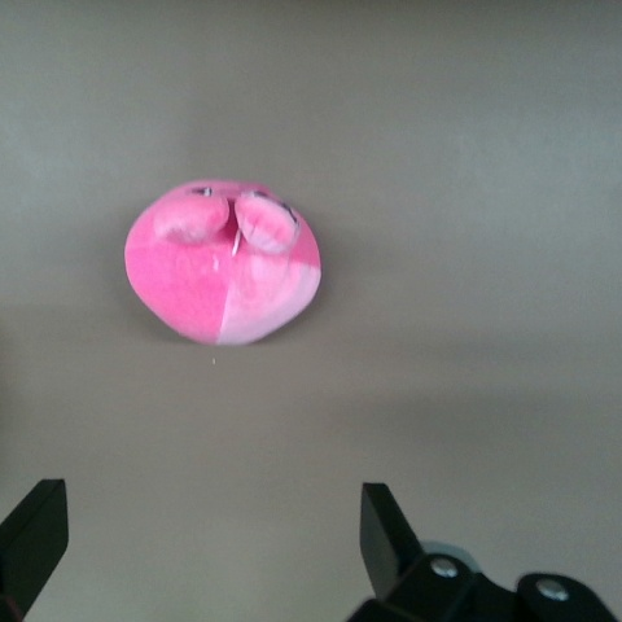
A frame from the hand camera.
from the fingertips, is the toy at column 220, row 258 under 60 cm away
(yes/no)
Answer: yes
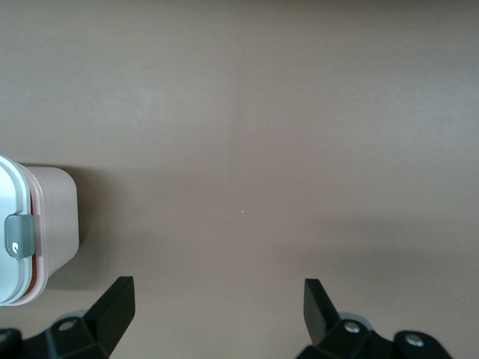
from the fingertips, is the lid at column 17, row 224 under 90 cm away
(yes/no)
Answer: yes
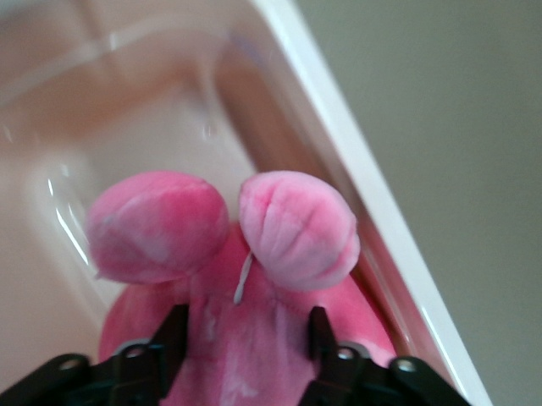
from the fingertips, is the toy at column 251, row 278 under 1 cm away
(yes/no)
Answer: no
